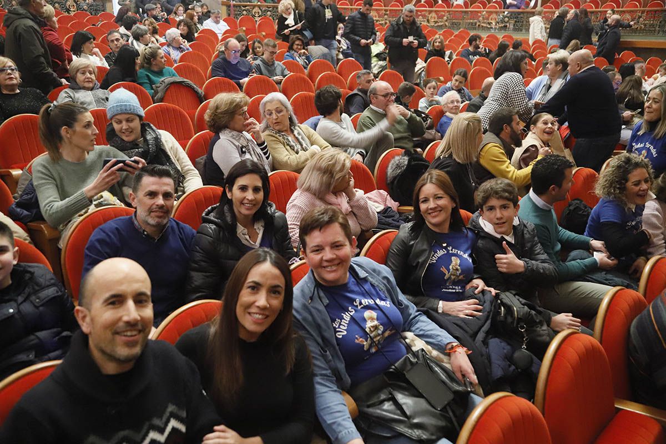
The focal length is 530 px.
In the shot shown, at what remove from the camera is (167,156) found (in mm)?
3080

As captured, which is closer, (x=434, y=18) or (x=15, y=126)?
(x=15, y=126)

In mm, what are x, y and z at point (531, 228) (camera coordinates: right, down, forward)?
(934, 30, 2506)

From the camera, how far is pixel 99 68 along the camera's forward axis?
17.4 ft

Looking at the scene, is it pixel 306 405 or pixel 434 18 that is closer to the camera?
pixel 306 405

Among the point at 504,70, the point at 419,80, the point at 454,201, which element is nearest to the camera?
the point at 454,201

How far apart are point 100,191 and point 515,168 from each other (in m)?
2.44

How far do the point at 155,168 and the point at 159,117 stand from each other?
2.10 m

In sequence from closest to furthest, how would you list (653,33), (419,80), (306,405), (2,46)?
(306,405), (2,46), (419,80), (653,33)

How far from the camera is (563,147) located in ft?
13.7

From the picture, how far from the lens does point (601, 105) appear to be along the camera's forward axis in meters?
4.11

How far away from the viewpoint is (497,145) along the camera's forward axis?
11.0 feet

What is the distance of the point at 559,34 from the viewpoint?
9352 millimetres

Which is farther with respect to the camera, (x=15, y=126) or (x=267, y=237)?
(x=15, y=126)

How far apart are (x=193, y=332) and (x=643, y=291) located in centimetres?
176

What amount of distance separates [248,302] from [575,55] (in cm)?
385

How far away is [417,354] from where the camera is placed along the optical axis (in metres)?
1.78

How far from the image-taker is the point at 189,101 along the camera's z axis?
191 inches

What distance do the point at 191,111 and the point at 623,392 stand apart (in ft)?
13.3

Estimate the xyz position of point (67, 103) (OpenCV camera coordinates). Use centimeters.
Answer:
(-128, -57, 258)

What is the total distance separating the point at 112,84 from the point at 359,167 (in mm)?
2558

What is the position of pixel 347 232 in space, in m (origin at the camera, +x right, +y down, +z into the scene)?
(0.05, 0.03, 1.81)

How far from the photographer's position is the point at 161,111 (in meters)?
4.07
